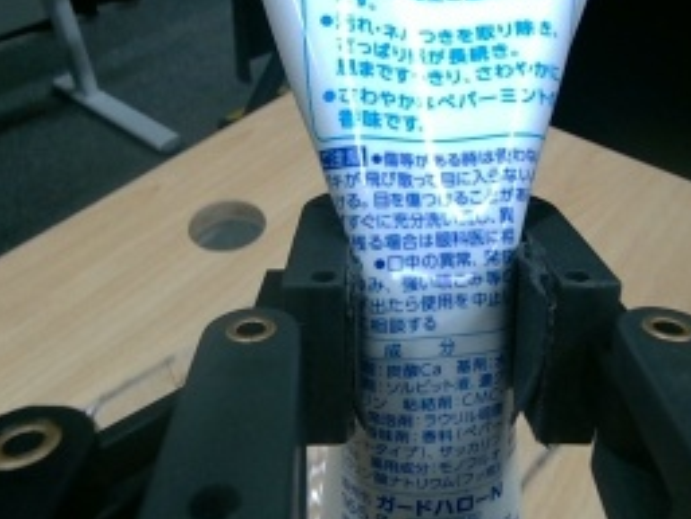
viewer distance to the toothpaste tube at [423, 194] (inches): 3.5
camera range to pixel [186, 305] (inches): 13.5
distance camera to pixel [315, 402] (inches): 3.3
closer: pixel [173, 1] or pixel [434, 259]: pixel [434, 259]
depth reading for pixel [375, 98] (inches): 3.4
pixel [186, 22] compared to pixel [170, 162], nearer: pixel [170, 162]
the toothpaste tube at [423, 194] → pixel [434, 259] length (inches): 0.4
